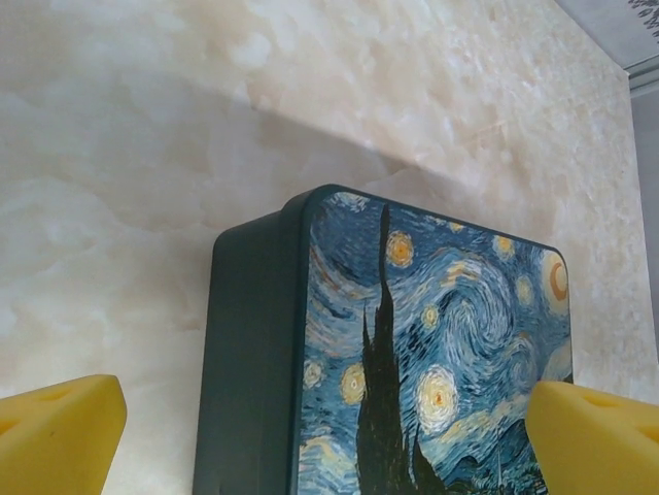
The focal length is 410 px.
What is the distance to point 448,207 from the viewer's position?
284mm

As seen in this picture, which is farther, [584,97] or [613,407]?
[584,97]

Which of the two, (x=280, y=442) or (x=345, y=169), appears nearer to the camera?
(x=280, y=442)

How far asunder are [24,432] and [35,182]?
0.106 metres

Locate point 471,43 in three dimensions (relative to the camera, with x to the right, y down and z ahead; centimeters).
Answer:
(12.2, -16.9, 32.9)

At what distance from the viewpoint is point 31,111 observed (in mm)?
142

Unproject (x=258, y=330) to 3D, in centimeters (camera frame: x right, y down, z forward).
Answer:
(-2.0, 2.5, 12.9)

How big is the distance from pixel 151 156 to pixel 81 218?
0.037m

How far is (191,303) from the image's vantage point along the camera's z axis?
0.169m

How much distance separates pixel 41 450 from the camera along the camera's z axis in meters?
0.069

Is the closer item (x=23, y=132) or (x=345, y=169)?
(x=23, y=132)

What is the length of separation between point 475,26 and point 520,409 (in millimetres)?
307

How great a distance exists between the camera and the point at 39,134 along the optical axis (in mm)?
143

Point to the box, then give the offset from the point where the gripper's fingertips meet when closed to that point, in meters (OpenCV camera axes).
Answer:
(434,350), offset (0.039, 0.001, 0.051)

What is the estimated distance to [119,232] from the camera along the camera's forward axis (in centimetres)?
15.6

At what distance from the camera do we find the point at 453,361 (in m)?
0.151

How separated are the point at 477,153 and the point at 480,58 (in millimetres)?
87

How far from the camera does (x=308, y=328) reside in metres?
0.113
